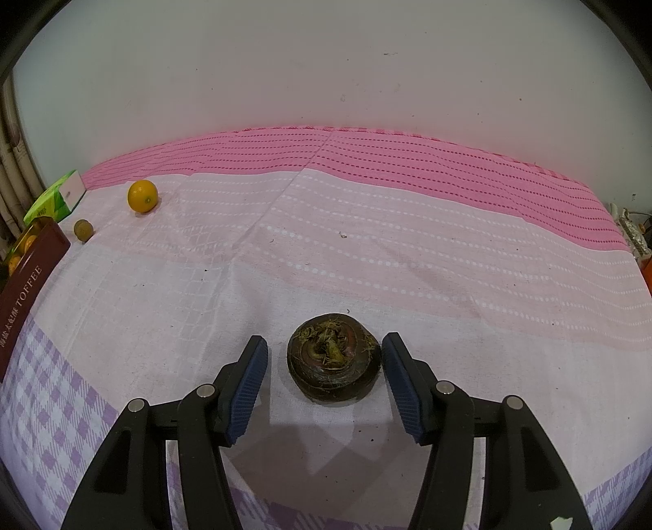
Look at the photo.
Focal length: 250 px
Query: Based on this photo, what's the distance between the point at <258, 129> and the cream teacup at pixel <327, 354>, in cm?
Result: can't see any cream teacup
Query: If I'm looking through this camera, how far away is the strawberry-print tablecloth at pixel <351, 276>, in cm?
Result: not in frame
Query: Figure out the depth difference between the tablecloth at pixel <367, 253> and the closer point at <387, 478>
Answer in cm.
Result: 8.0
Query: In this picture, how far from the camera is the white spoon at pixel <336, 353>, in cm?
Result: white spoon not found
